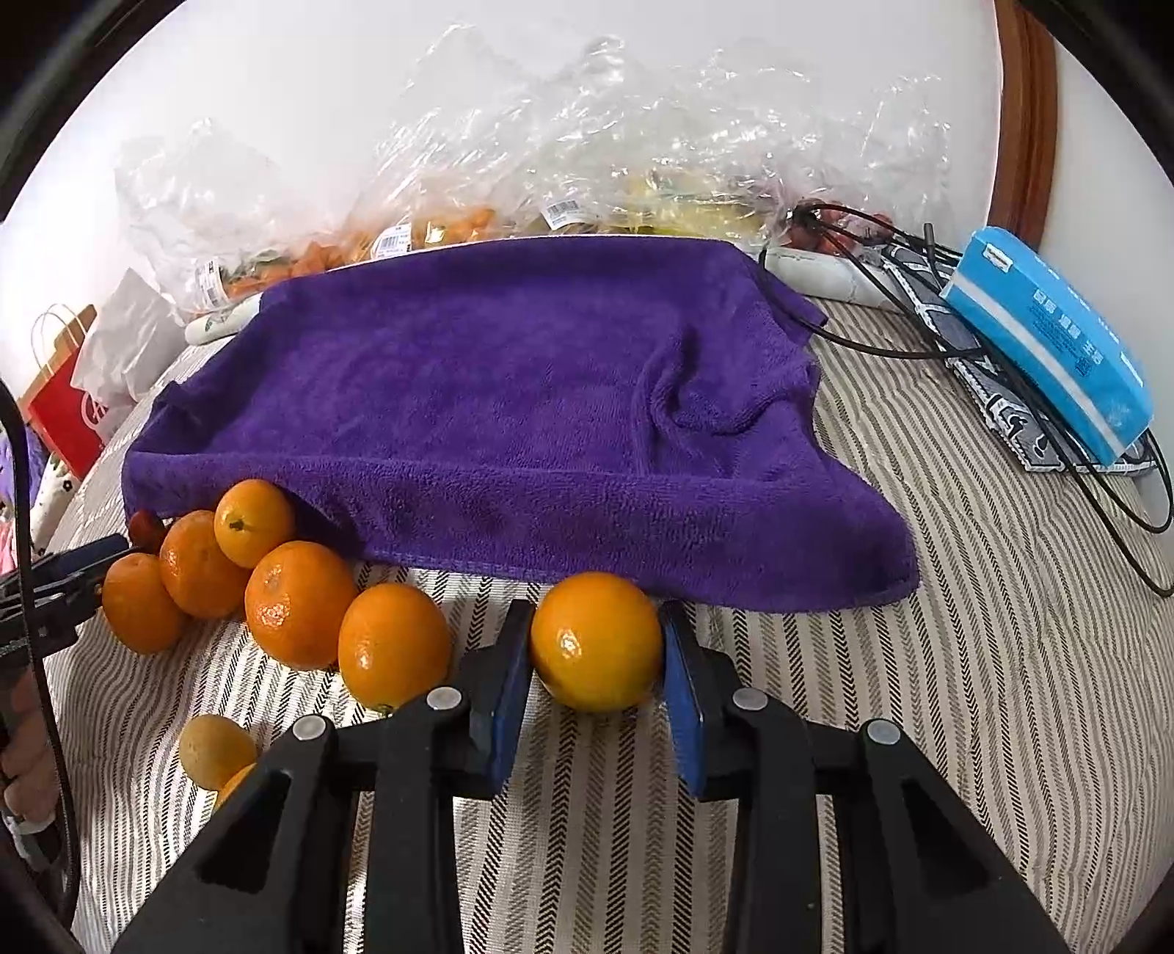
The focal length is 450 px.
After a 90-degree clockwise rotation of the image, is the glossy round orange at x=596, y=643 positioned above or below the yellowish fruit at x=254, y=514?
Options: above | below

below

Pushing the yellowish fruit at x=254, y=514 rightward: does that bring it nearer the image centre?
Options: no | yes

yes

